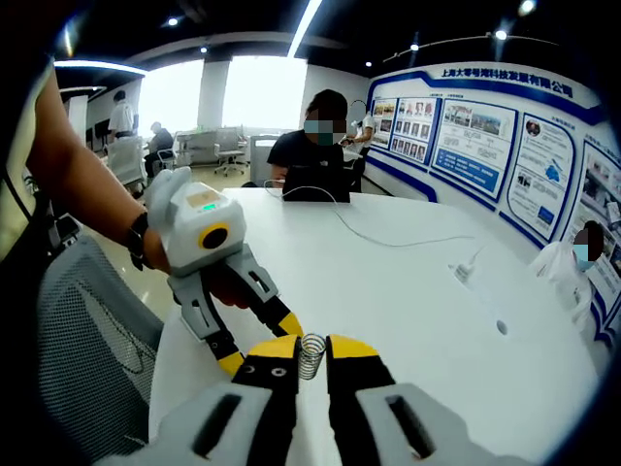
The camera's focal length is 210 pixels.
[INFO] Distance (point (377, 404), point (257, 282)) (mm): 170
[INFO] point (257, 282) camera depth (mm): 197
[INFO] point (153, 148) ↔ point (223, 363) distance (mm): 4099
[INFO] point (223, 363) camera range (mm): 133
[INFO] less depth (point (389, 281) vs point (377, 404)): point (377, 404)
[INFO] point (251, 69) distance to camera (mm): 3049
[INFO] depth reading for point (153, 148) (mm): 2552
[INFO] real distance point (389, 281) to point (297, 207) (mm): 355
